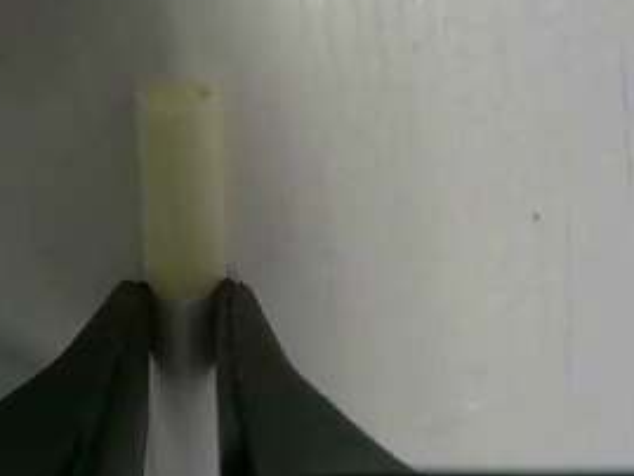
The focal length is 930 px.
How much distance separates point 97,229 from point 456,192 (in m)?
0.056

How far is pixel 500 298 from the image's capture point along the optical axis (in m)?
0.160

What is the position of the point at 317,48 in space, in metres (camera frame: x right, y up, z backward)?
(0.000, 0.027, -0.132)

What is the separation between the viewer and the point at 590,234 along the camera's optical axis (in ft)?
0.516

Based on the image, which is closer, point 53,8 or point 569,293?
point 53,8

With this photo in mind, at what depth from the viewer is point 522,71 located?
0.461 ft

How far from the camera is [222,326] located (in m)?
0.125

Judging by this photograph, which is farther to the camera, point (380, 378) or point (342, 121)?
point (380, 378)

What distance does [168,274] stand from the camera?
139 mm

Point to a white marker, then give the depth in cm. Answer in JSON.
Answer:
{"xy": [180, 175], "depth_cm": 13.1}

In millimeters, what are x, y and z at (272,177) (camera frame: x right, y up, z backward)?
(-7, 9, -141)

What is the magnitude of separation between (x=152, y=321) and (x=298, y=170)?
0.033 m

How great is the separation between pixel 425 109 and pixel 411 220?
1.9cm

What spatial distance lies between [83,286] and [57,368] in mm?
42

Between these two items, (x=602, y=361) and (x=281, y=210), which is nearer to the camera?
(x=281, y=210)

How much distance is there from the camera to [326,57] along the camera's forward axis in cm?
13.3

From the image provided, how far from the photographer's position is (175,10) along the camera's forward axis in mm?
126

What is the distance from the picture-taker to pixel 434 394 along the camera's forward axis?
0.167 m
